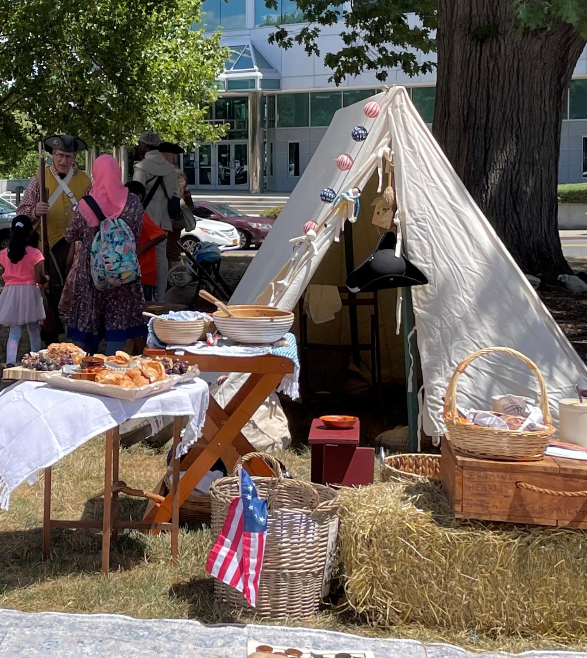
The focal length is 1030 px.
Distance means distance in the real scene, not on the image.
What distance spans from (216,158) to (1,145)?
703 inches

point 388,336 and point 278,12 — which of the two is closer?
point 388,336

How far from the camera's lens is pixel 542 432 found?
4.12 m

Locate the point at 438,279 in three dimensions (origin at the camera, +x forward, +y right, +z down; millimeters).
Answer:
(5912, 827, -281)

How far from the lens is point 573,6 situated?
24.2 feet

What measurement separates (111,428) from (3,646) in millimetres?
1006

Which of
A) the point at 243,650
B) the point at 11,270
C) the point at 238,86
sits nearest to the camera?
the point at 243,650

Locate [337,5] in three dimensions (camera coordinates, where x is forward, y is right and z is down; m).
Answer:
(15.25, 0.65, -4.79)

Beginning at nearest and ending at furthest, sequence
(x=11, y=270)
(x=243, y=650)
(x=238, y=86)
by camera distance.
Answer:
(x=243, y=650), (x=11, y=270), (x=238, y=86)

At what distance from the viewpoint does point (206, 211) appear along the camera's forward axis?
24.3 meters

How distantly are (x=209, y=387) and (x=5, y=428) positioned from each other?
1499 mm

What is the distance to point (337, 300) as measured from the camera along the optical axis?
7891mm

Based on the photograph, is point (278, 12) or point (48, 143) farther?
point (278, 12)

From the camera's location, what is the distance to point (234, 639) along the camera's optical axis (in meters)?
4.03

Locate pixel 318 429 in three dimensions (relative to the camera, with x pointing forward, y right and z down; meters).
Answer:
(5.10, 0.12, 0.49)

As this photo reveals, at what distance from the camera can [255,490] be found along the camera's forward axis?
13.7 feet

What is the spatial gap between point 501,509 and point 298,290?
2253mm

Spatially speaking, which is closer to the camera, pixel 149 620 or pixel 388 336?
pixel 149 620

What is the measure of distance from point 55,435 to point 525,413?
206 centimetres

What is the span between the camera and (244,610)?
168 inches

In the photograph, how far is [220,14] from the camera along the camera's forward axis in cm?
3894

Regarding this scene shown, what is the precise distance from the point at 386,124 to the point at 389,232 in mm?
702

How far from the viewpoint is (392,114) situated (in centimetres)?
616
